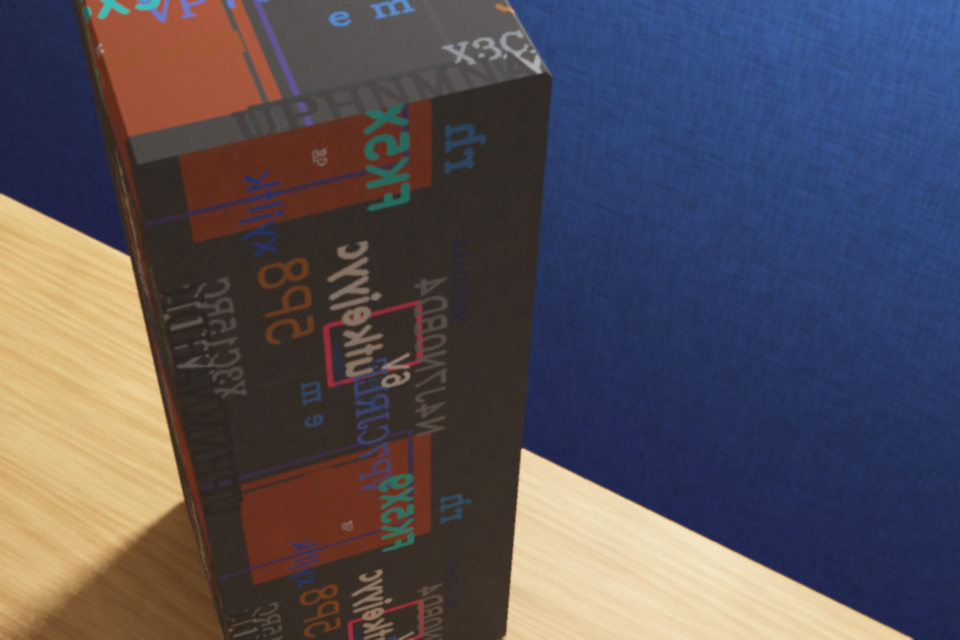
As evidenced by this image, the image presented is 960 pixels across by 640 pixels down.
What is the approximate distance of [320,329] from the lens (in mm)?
286

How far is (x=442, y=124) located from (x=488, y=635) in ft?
0.62

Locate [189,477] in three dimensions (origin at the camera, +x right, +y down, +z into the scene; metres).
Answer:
(-0.067, 0.036, 0.350)

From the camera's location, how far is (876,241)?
78.4 centimetres

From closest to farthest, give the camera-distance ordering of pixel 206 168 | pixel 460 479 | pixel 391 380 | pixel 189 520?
pixel 206 168, pixel 391 380, pixel 460 479, pixel 189 520

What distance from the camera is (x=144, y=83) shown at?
25.3 cm

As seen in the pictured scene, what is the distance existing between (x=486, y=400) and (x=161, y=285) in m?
0.09

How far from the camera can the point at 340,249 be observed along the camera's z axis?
10.69 inches

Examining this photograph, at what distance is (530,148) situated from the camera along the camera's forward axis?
0.884ft

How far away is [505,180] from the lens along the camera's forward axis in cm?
27.4

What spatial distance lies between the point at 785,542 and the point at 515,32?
0.79 m

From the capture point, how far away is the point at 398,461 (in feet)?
1.08

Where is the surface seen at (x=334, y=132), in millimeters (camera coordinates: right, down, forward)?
(-24, -31, 250)

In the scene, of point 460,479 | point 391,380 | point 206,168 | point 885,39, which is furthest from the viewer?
point 885,39

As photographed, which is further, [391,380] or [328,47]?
[391,380]

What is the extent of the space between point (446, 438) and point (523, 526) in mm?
111

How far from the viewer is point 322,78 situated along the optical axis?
0.838 ft

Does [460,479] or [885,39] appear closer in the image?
[460,479]

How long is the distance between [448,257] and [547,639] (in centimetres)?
16.2

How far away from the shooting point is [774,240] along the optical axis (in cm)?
82.2

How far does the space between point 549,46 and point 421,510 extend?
50.4 centimetres

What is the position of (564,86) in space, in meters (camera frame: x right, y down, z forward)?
(0.046, -0.127, 0.825)

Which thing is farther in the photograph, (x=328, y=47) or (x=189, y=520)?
(x=189, y=520)
